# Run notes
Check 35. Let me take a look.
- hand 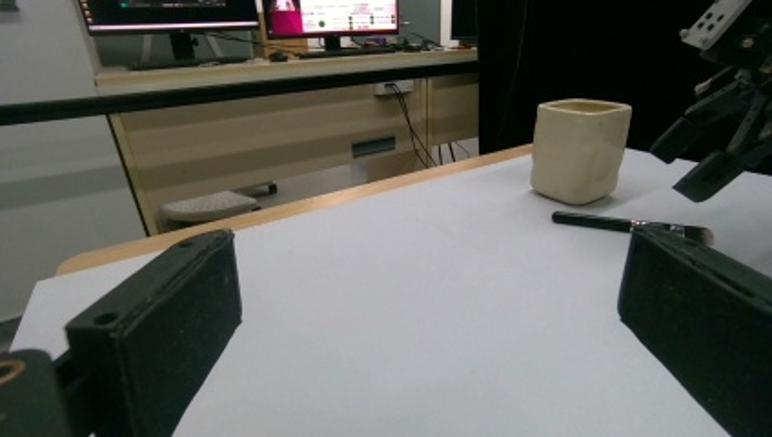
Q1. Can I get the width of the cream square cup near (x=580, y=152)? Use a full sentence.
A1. For the cream square cup near (x=580, y=152), the width is 94mm.

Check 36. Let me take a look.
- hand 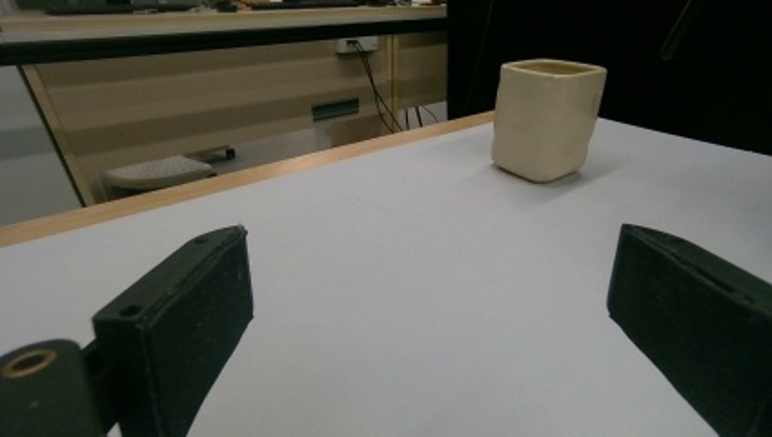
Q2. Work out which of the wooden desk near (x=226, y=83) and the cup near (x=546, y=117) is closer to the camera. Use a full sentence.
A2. When the wooden desk near (x=226, y=83) and the cup near (x=546, y=117) are compared by distance to the camera, the closer is the cup.

